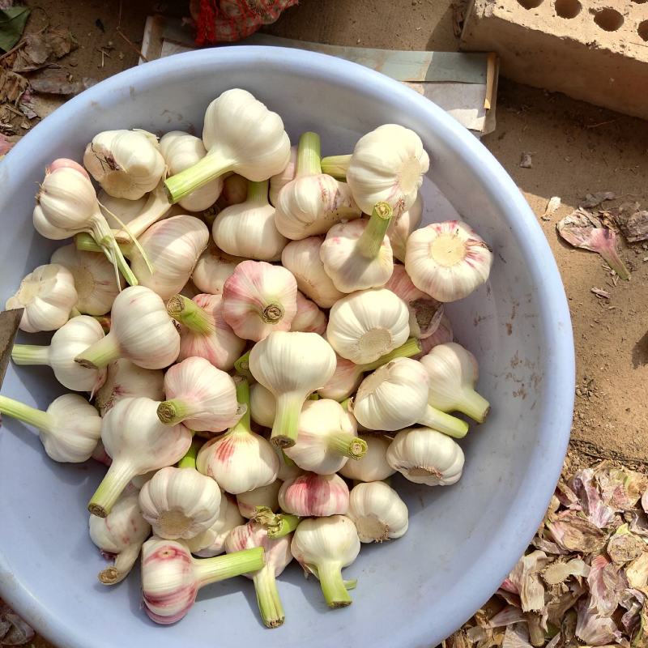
Query: What does the garlic stem at pixel (375, 231) measure across? Report lengths in inches. Format: JSON
Result: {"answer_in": 0.5}
